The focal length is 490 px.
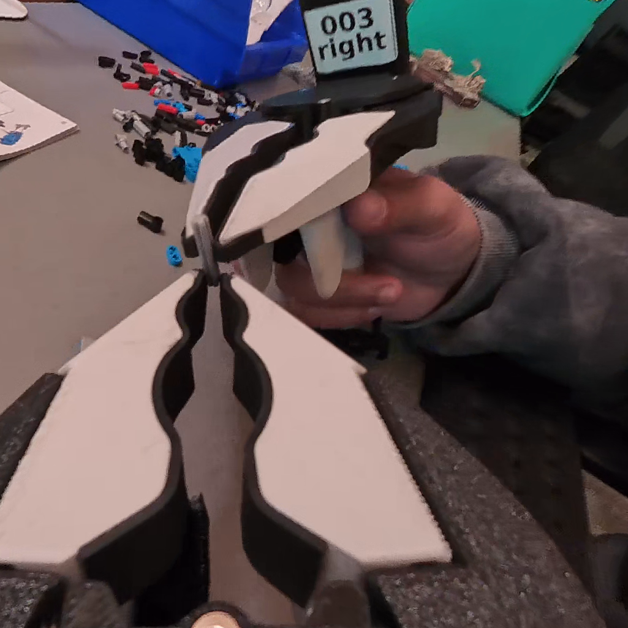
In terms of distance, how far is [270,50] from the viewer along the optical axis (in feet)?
1.840

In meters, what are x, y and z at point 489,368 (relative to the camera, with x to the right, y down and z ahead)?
(0.109, 0.037, 0.354)

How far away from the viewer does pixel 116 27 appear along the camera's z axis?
0.525 metres

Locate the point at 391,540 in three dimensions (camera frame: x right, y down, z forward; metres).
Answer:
(0.009, 0.030, 0.068)

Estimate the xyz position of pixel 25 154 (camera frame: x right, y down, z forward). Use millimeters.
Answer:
(-190, -105, 293)

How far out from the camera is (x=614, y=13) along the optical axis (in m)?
5.397

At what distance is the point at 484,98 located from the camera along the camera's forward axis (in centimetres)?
138.5

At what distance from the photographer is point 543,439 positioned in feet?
1.055

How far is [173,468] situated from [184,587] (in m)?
0.124

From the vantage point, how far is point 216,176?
0.161 meters

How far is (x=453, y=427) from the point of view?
29.1 centimetres

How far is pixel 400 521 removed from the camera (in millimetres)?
71

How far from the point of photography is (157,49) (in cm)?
52.8
